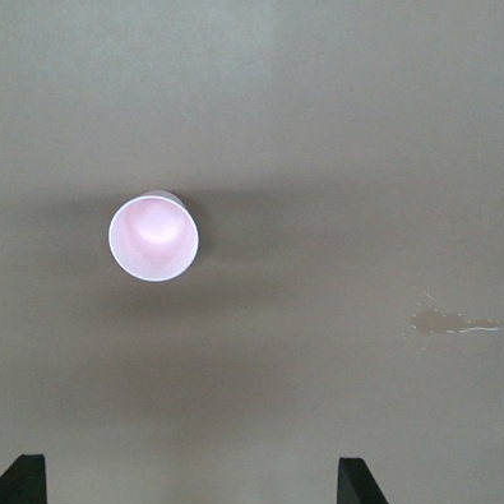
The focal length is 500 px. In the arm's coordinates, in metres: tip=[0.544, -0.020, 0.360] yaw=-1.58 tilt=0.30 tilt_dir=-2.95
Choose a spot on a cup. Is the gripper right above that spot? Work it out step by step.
Cup: pixel (153, 236)
Spot straight below the gripper: (191, 207)
Offset right in the picture ≈ -0.040 m
Offset up in the picture ≈ -0.026 m
Picture right, in the arm's axes = (cos(yaw), sin(yaw)) = (cos(-1.58), sin(-1.58)) = (-0.009, -1.000)
Picture up, in the arm's axes = (-sin(yaw), cos(yaw)) = (1.000, -0.009)
Move = offset right * picture right + offset up * picture up = -0.040 * (-0.009, -1.000) + (-0.026) * (1.000, -0.009) = (-0.026, 0.040) m
New position = tip + move = (0.544, -0.020) + (-0.026, 0.040) = (0.518, 0.020) m
Distance to move = sqrt((-0.026)^2 + 0.040^2) = 0.048 m
Lined up (within 0.02 m)? 0.048 >= 0.02, so no
